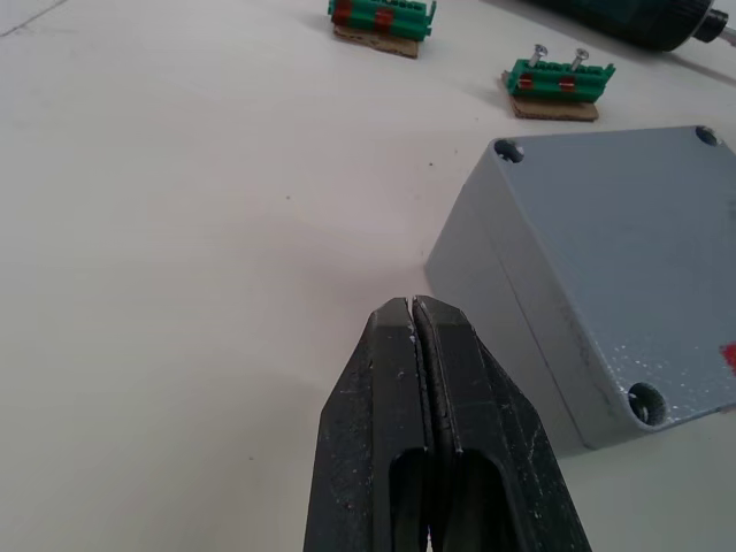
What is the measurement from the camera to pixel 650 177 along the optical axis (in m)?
0.11

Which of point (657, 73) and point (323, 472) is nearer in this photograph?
point (323, 472)

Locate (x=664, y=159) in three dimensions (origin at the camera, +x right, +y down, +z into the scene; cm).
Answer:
(7.7, -3.1, 11.6)

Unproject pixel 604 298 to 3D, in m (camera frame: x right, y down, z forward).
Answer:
(0.047, 0.004, 0.089)

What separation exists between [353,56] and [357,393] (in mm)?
171

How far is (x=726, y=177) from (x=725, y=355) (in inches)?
2.24

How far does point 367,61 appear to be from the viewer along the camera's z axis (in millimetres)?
195

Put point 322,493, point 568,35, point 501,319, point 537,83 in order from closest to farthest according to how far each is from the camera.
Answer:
point 322,493 < point 501,319 < point 537,83 < point 568,35

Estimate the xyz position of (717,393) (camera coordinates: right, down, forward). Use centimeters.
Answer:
(6.4, 2.1, 8.2)

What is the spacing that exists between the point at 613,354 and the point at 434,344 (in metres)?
0.04

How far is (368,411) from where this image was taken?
64mm

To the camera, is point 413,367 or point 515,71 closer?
point 413,367

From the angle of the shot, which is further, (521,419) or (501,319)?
(501,319)

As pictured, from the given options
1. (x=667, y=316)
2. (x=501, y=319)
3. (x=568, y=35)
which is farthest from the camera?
(x=568, y=35)

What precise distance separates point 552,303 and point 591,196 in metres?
0.03

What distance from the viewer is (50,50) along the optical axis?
0.537ft

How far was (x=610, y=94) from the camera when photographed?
0.730ft

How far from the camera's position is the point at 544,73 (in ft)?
0.63

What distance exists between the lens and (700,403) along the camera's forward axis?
8.0 centimetres

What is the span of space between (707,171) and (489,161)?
0.196 feet

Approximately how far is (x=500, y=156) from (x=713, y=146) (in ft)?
0.21

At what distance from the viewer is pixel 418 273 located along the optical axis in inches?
5.70

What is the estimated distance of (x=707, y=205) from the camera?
0.361 ft
